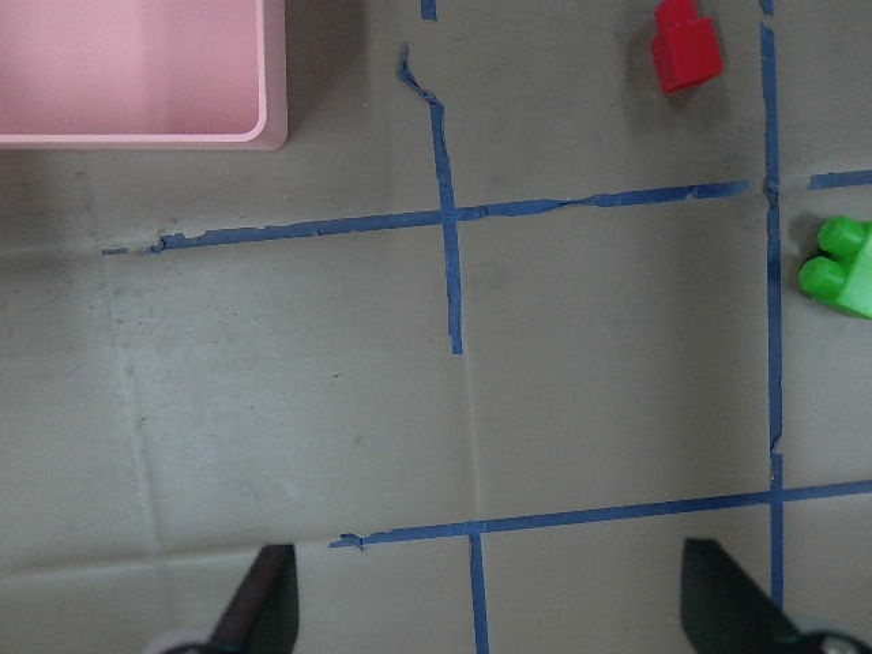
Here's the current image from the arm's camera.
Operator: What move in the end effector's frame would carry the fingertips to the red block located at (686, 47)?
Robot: right 151 millimetres, then up 219 millimetres, then forward 277 millimetres
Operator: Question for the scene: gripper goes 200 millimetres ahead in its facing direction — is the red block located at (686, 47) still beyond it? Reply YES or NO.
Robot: YES
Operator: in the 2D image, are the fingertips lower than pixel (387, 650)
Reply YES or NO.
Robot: NO
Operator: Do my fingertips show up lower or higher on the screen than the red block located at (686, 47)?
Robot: lower
